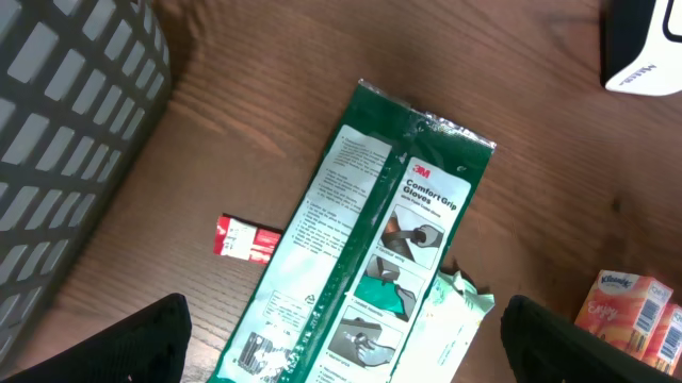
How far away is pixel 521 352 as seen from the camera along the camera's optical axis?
0.084 meters

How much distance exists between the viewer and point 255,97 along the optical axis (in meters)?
0.325

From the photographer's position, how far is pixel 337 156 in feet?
1.021

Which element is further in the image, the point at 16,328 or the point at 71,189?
the point at 16,328

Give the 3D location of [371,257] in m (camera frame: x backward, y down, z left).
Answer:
(-0.293, 0.055, -0.023)

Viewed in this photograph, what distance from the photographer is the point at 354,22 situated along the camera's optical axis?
1.138 feet

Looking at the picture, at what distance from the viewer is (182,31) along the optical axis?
324 mm

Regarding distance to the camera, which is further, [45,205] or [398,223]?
[398,223]

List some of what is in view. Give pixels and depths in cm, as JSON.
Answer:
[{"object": "green glove packet", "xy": [372, 265], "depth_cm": 29.1}, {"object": "white packet", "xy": [453, 318], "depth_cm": 29.3}, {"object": "small red packet", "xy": [247, 242], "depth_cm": 30.4}, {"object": "orange tissue pack", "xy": [629, 309], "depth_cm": 29.6}]

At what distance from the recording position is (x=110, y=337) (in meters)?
0.069

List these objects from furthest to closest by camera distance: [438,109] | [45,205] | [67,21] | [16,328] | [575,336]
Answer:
[438,109], [16,328], [45,205], [67,21], [575,336]

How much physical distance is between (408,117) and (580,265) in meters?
0.230

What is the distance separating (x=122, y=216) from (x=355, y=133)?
0.218 metres

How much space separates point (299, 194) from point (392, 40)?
182 millimetres

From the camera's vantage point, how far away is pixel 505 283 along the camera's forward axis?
33.3cm

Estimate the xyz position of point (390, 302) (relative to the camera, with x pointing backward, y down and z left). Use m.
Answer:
(-0.286, 0.091, -0.039)

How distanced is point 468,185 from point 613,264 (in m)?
0.187

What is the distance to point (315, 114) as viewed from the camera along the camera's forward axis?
33.0cm
